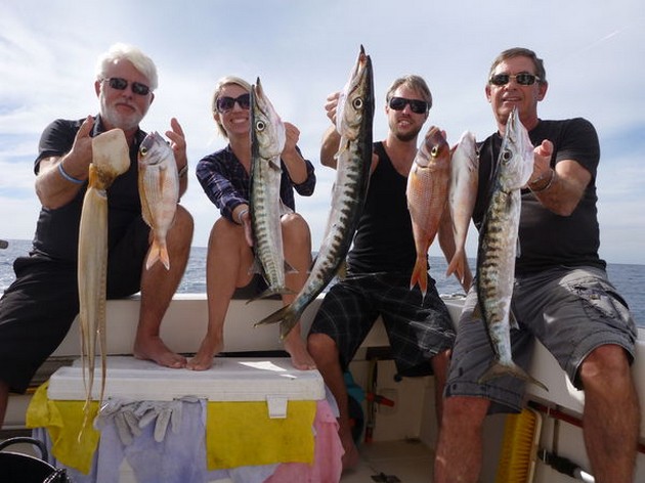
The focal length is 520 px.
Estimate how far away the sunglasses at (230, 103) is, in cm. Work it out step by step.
Edge pixels: (215, 105), (250, 101)
True span ≈ 13.3 cm
Span in pixels = √((250 − 215)² + (105 − 101)²) = 35 px
Depth = focal length × true span ÷ span in pixels = 520 × 13.3 ÷ 35 = 197.6 cm
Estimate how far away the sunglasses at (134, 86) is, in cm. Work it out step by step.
Edge pixels: (102, 80), (151, 90)
True span ≈ 15.8 cm
Span in pixels = √((151 − 102)² + (90 − 80)²) = 50 px
Depth = focal length × true span ÷ span in pixels = 520 × 15.8 ÷ 50 = 164.3 cm
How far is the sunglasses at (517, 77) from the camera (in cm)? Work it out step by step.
Edge pixels: (488, 81), (541, 80)
True span ≈ 15.8 cm
Span in pixels = √((541 − 488)² + (81 − 80)²) = 53 px
Depth = focal length × true span ÷ span in pixels = 520 × 15.8 ÷ 53 = 155.0 cm
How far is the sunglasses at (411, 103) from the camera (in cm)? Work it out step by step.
Edge pixels: (388, 102), (429, 108)
True span ≈ 15.8 cm
Span in pixels = √((429 − 388)² + (108 − 102)²) = 41 px
Depth = focal length × true span ÷ span in pixels = 520 × 15.8 ÷ 41 = 200.4 cm
